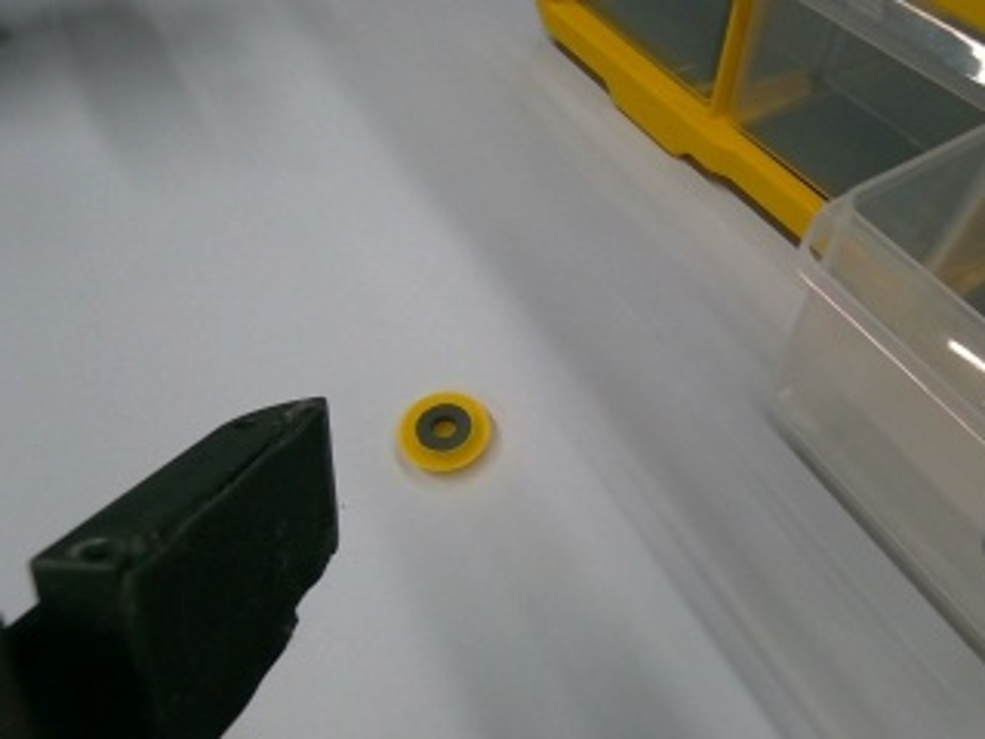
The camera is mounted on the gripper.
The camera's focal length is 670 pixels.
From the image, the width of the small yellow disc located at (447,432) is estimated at 2.9 centimeters.
